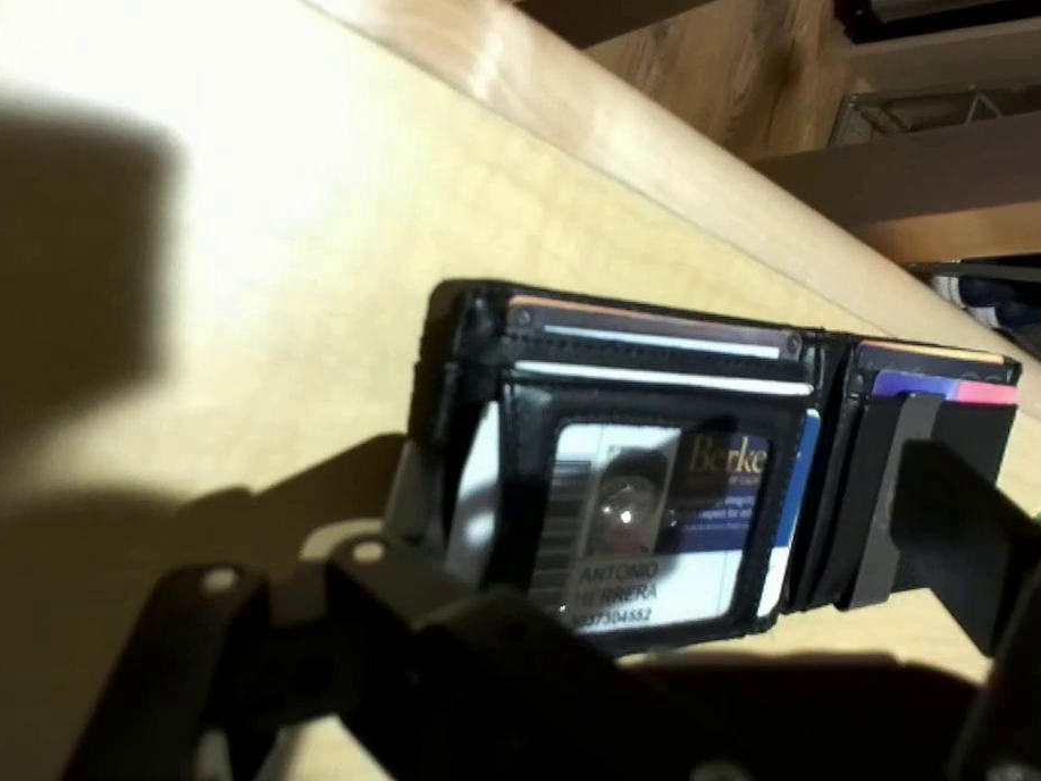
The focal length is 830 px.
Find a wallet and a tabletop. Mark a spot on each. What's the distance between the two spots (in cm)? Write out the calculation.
Wallet: pixel (710, 410), depth ≈ 17.8 cm
Tabletop: pixel (324, 225), depth ≈ 14.7 cm
Offset in the image plane ≈ 8.3 cm
Depth offset = 17.8 − 14.7 = 3.1 cm
Straight-line distance = √(offset in the image plane² + depth offset²) = √(8.3² + 3.1²) = 8.9 cm
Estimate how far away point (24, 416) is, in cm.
12.6
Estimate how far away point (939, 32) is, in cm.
134.1
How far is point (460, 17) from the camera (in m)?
0.154
